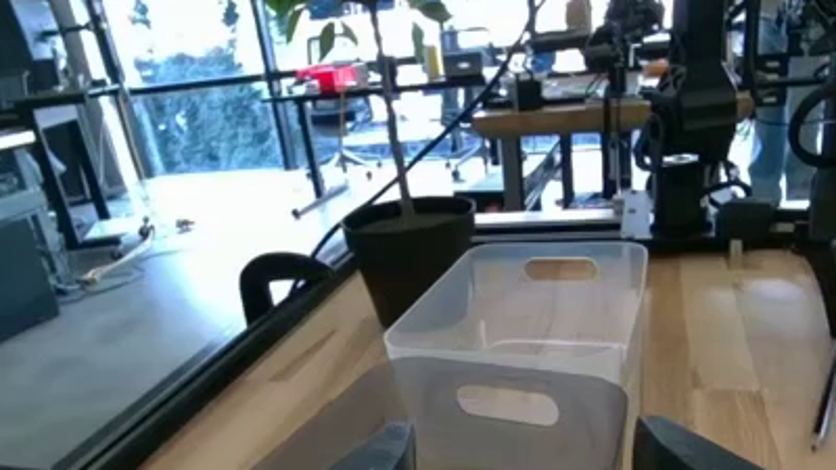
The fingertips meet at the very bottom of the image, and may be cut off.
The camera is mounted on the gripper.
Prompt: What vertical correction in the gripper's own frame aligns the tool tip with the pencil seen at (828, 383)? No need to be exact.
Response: 13 cm down

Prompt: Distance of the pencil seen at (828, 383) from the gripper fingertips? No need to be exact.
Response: Approx. 41 cm

